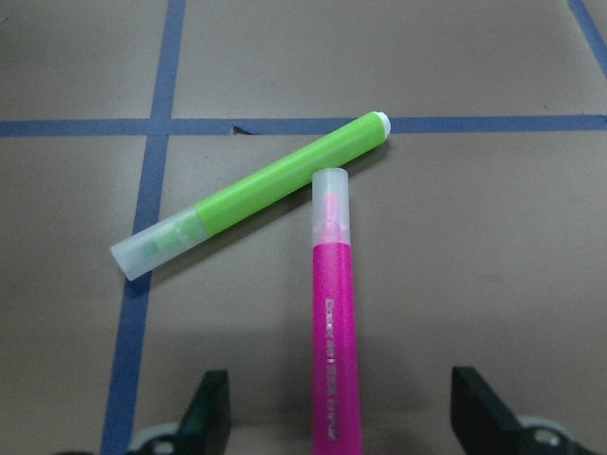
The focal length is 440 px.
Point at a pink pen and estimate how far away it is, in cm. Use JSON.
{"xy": [336, 407], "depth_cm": 14.4}
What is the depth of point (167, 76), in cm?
23.1
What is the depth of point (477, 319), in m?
0.174
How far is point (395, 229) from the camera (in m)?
0.192
